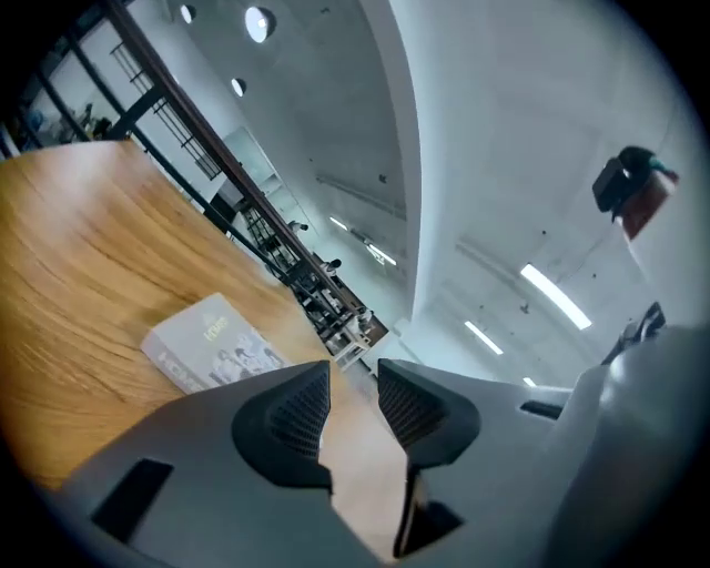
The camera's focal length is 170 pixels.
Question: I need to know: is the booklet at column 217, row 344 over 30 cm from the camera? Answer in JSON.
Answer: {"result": false}

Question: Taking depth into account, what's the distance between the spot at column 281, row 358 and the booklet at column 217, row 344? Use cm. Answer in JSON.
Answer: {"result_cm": 14}

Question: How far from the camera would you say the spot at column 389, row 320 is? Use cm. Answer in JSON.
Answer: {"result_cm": 537}

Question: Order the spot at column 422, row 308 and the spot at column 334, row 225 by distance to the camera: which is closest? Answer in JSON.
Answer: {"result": "spot at column 422, row 308"}

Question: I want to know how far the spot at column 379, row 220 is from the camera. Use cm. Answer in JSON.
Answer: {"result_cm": 489}

